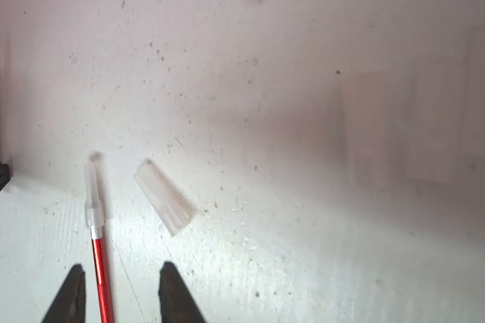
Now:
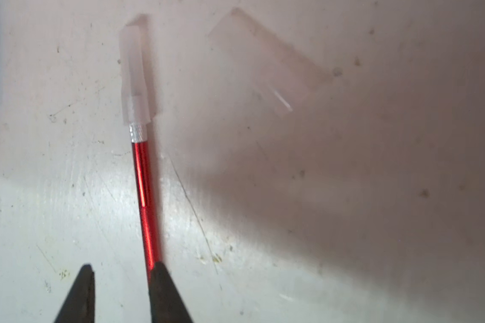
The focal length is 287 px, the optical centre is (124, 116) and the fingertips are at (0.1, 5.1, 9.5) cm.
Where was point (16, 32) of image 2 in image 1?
[23, 148]
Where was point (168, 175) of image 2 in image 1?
[116, 262]
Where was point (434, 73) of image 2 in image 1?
[254, 219]
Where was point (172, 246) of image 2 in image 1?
[120, 313]
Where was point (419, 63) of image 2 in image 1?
[246, 211]
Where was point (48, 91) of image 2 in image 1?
[43, 191]
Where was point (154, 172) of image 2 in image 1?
[107, 260]
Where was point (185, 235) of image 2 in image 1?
[128, 306]
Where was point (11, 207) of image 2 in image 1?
[17, 270]
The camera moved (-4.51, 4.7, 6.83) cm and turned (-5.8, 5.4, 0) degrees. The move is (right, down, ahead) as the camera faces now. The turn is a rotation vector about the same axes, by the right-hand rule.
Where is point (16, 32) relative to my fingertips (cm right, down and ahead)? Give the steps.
Match in image 1: (23, 148)
Lens distortion: small, but non-square pixels can throw off triangulation
Depth by eye ~ 16.9 cm
Right of the camera ~ -6.4 cm
Down from the camera ~ -4.6 cm
From the fingertips = (right, down, depth) - fingertips = (-6.4, -4.6, 16.9) - (0.1, 5.1, 9.5) = (-6.5, -9.7, 7.4) cm
Would the fingertips close on that exact spot? no
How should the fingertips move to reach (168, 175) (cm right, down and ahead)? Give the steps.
Match in image 1: (116, 262)
Lens distortion: small
Without the rotation = (116, 262) rotated by (5.8, -5.4, 0) degrees = (90, 228)
Disparity in x = 90 - 168 = -78 px
Pixels from centre = 90 - 124 = -34 px
Depth = (focal length * move right - pixels from centre * move ahead) / disparity = (287 * (-4.51) - (-34) * 6.83) / (-78) = (-1294.37 - (-232.22)) / (-78) = -1062.15 / (-78) = 13.6 cm
Right of the camera ~ 2.1 cm
Down from the camera ~ 2.6 cm
From the fingertips = (right, down, depth) - fingertips = (2.1, 2.6, 13.6) - (0.1, 5.1, 9.5) = (2.0, -2.5, 4.1) cm
Would the fingertips close on that exact spot? no
